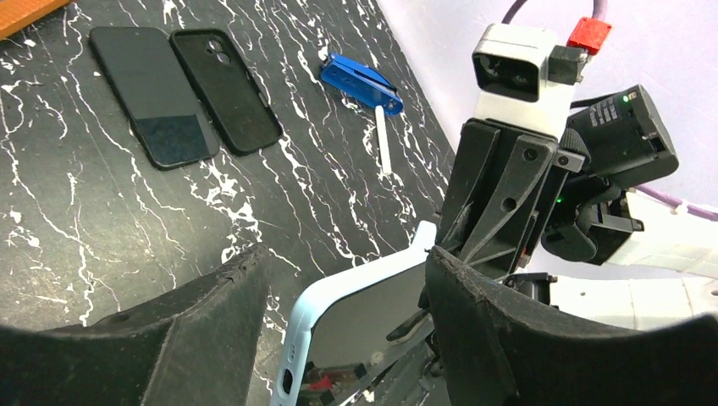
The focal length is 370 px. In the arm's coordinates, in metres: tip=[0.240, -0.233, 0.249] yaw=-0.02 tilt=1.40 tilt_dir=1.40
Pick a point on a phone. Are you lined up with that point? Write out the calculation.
Phone: at (135, 57)
Where the gripper would land if lowered straight down: (165, 320)
Gap right in the picture ≈ -0.084 m
Gap up in the picture ≈ 0.239 m
Picture right, in the arm's axes = (cos(yaw), sin(yaw)) = (cos(-0.02), sin(-0.02)) = (1.000, -0.020)
Picture up, in the arm's axes = (-sin(yaw), cos(yaw)) = (0.020, 1.000)
Move = gap right × picture right + gap up × picture up = -0.084 × (1.000, -0.020) + 0.239 × (0.020, 1.000) = (-0.079, 0.241) m
Target = tip + move = (0.240, -0.233) + (-0.079, 0.241) = (0.161, 0.008) m
Length of the move = √((-0.079)² + 0.241²) = 0.254 m
Lined up (within 0.02 m)? 0.254 ≥ 0.02, so no
